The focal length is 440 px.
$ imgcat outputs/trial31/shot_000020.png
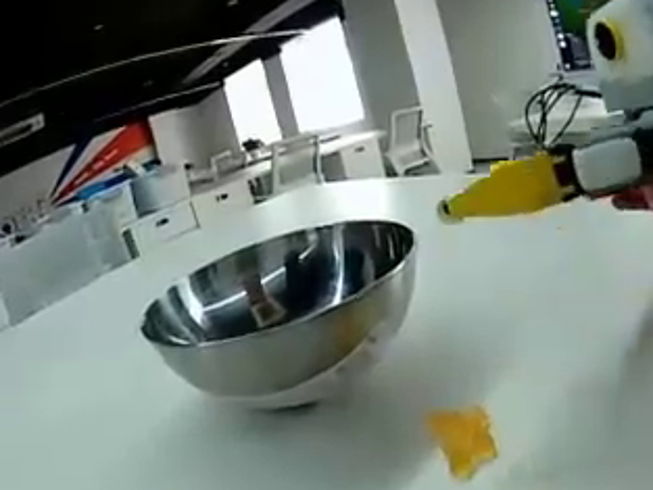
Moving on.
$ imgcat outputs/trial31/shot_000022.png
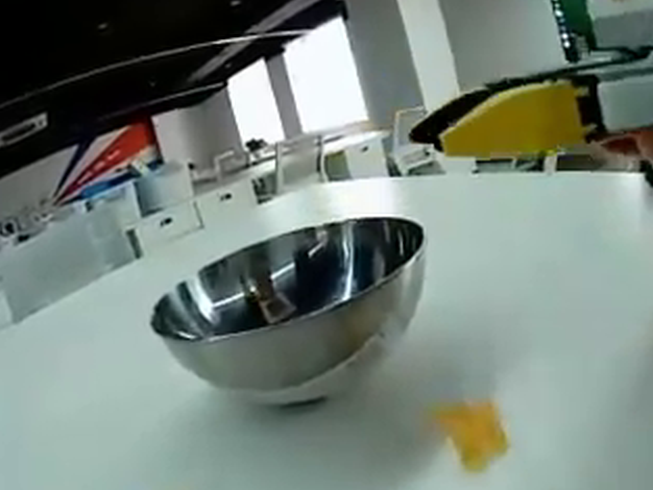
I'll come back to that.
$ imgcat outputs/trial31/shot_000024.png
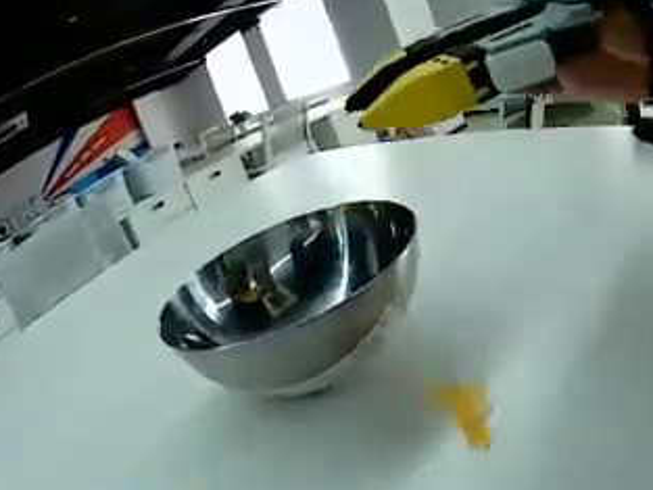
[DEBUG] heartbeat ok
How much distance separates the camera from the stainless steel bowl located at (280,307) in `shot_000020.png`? The camera's distance to the stainless steel bowl located at (280,307) in `shot_000020.png` comes out to 37 cm.
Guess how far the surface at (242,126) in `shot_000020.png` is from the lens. The camera depth at the surface at (242,126) in `shot_000020.png` is 665 cm.
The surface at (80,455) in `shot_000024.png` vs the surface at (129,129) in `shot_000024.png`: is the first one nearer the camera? yep
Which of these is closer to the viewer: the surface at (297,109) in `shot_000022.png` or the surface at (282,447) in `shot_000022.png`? Between the surface at (297,109) in `shot_000022.png` and the surface at (282,447) in `shot_000022.png`, the lens is nearest to the surface at (282,447) in `shot_000022.png`.
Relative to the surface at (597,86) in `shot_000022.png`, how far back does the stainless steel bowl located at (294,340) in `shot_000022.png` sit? Seen from the camera, the stainless steel bowl located at (294,340) in `shot_000022.png` lies further off than the surface at (597,86) in `shot_000022.png` by about 8 cm.
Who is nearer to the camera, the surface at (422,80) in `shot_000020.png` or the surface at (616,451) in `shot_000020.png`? Checking the surface at (422,80) in `shot_000020.png` against the surface at (616,451) in `shot_000020.png`, the one with less depth is the surface at (616,451) in `shot_000020.png`.
